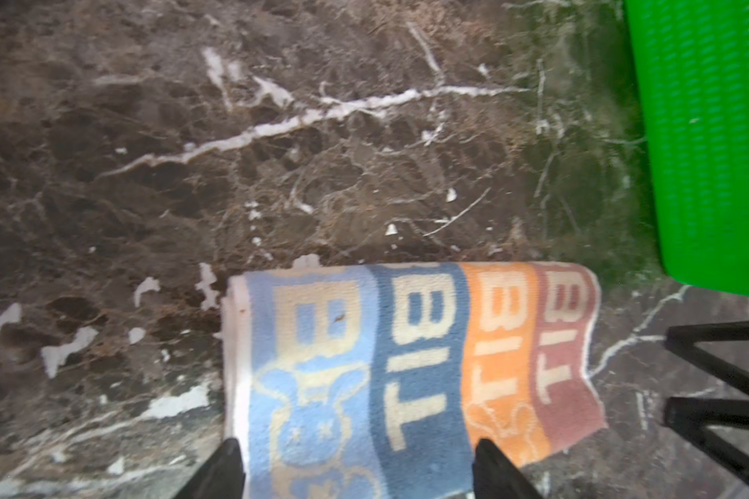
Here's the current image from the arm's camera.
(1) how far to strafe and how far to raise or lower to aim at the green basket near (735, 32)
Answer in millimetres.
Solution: 285 mm to the right and 121 mm up.
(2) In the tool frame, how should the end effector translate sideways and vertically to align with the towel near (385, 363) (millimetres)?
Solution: Go 18 mm to the right and 33 mm down.
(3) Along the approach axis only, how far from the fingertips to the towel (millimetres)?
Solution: The towel is 74 mm ahead.
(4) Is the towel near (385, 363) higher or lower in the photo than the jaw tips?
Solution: The towel near (385, 363) is higher in the photo.
